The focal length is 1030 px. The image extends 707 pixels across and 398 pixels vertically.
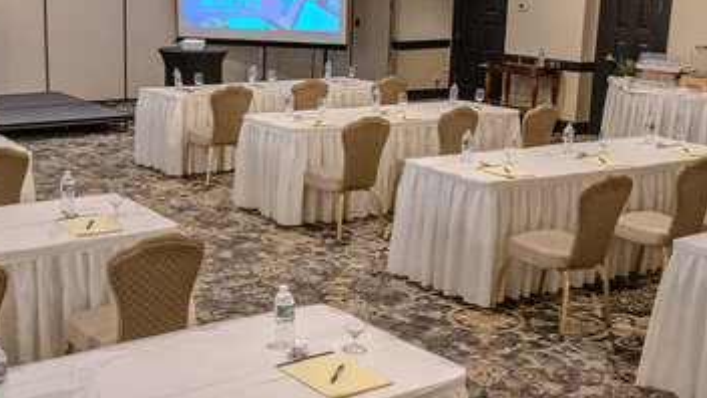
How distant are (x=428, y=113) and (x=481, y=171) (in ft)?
9.39

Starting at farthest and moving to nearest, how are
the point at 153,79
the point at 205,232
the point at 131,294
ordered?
the point at 153,79 > the point at 205,232 > the point at 131,294

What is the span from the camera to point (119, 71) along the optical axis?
50.0 feet

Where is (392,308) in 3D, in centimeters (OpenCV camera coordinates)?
(25, 71, 666)

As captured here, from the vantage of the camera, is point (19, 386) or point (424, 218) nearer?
point (19, 386)

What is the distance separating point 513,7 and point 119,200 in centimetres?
965

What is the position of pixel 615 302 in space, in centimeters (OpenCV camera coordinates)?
(176, 70, 702)

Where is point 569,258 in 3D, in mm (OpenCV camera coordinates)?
(1281, 359, 6221)

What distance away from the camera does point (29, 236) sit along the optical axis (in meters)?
5.10

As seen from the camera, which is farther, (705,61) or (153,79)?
(153,79)

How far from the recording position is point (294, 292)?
6825mm

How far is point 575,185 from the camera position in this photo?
23.2 feet

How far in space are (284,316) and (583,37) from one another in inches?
417

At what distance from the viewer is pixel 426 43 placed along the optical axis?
54.9ft

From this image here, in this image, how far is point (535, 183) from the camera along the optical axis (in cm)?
685

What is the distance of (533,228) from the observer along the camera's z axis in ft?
22.8

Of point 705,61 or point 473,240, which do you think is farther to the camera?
point 705,61

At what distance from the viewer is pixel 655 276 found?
300 inches

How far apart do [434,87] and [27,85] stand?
645cm

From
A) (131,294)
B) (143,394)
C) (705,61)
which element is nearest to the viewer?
(143,394)

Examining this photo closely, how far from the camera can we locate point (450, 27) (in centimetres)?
1693

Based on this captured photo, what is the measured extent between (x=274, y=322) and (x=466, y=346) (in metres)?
2.48

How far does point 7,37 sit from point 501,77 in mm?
7016
